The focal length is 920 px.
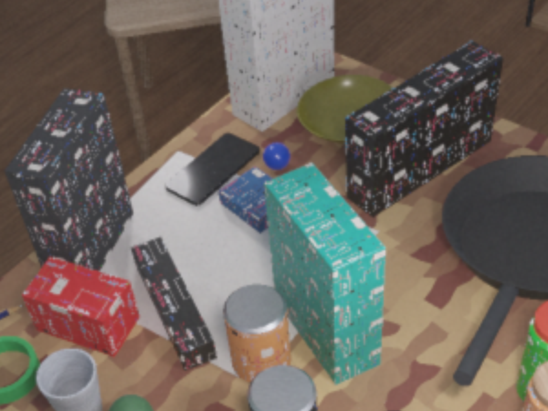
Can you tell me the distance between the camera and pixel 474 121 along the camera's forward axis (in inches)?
52.78

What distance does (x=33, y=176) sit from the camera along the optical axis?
1.092 metres

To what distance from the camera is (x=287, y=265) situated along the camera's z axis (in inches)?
43.55

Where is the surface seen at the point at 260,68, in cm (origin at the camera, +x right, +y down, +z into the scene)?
(-2.2, -19.9, 138.0)

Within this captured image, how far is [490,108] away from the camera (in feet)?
4.429

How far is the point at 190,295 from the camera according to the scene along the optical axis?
4.040ft

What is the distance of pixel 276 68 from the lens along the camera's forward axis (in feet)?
4.622

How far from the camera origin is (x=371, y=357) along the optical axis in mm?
1112

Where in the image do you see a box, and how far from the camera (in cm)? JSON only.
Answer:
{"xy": [247, 198], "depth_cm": 131.8}

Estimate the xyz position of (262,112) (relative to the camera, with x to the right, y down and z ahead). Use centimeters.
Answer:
(-2.0, -14.1, 143.3)

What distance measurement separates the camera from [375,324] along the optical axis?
1070 mm
